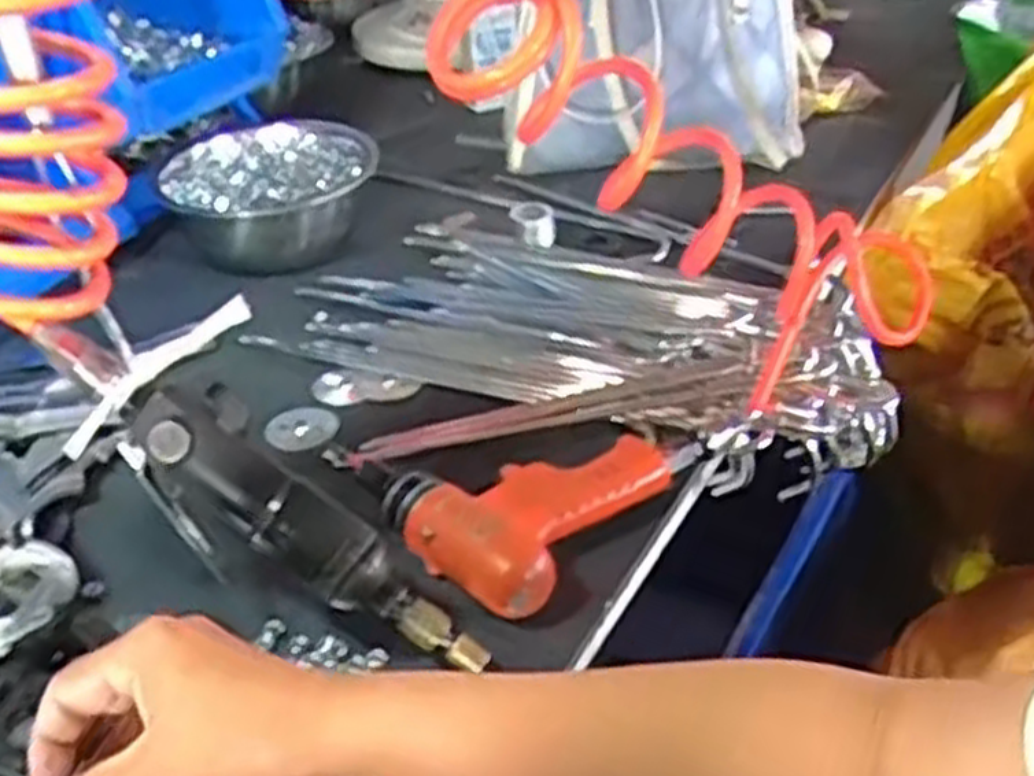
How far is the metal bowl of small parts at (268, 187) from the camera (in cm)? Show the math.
Edges: (158, 196), (379, 151)
Real size parallel to the image plane ≈ 19.1 cm
Size in the image = sqrt((379 - 158)^2 + (196 - 151)^2) = 226 px
Focal length ≈ 1090 px
Distance from the camera = focal length * real size / size in the image = 1090 * 19.1 / 226 = 92.1 cm
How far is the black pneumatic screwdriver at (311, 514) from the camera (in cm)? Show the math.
Edges: (132, 413), (487, 665)
Real size parallel to the image plane ≈ 20.9 cm
Size in the image = sqrt((487 - 132)^2 + (665 - 413)^2) = 435 px
Distance from the camera = focal length * real size / size in the image = 1090 * 20.9 / 435 = 52.4 cm
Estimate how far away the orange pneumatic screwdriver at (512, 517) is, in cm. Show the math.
Edges: (394, 524), (673, 472)
Real size parallel to the image plane ≈ 15.8 cm
Size in the image = sqrt((673 - 394)^2 + (524 - 472)^2) = 284 px
Distance from the camera = focal length * real size / size in the image = 1090 * 15.8 / 284 = 60.6 cm
